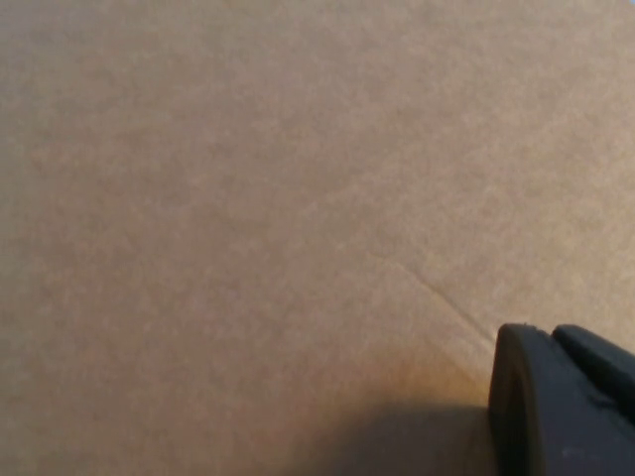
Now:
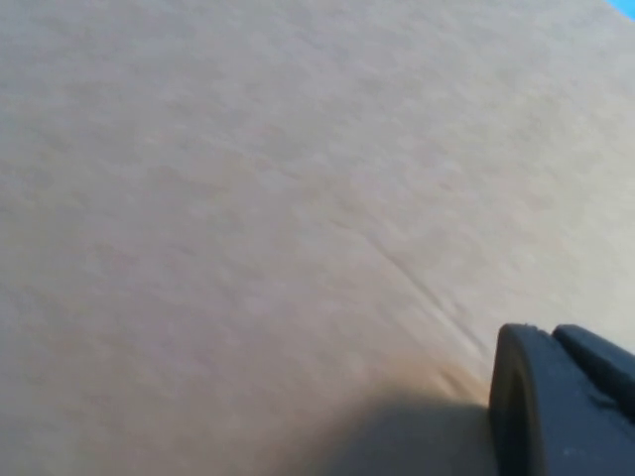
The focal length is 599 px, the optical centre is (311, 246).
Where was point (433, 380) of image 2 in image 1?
hidden
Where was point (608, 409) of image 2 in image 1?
on the gripper
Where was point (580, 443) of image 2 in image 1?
on the gripper
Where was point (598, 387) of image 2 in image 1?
on the gripper
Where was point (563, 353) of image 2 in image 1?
on the gripper
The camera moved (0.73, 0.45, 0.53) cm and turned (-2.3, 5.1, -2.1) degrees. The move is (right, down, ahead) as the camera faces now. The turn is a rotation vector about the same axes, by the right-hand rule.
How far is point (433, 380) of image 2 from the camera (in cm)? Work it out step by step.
Match in image 1: hidden, so can't triangulate
Estimated depth ≈ 12.4 cm
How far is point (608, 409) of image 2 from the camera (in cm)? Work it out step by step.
Match in image 1: it moves with the camera, so can't triangulate
Estimated depth ≈ 8.6 cm
